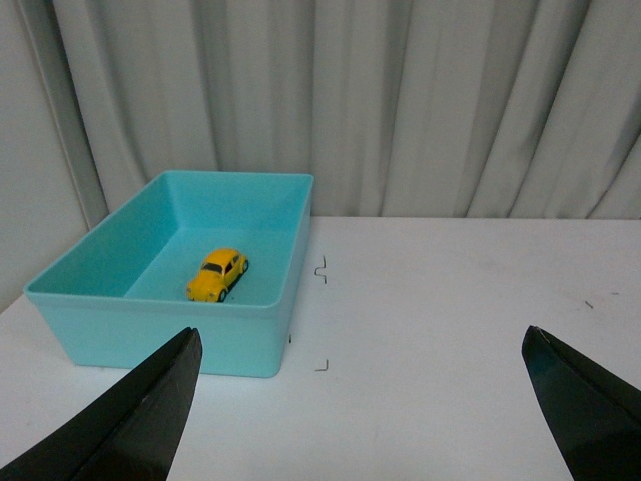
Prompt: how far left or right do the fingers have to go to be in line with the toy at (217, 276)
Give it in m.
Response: The horizontal offset in the image from the tool tip to the toy at (217, 276) is 0.128 meters to the left.

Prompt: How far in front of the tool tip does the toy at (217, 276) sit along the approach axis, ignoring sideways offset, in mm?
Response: The fingertips would come level with the toy at (217, 276) after a forward move of 310 millimeters.

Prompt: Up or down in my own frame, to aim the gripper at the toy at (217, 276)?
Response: In the gripper frame, the vertical direction toward the toy at (217, 276) is down.

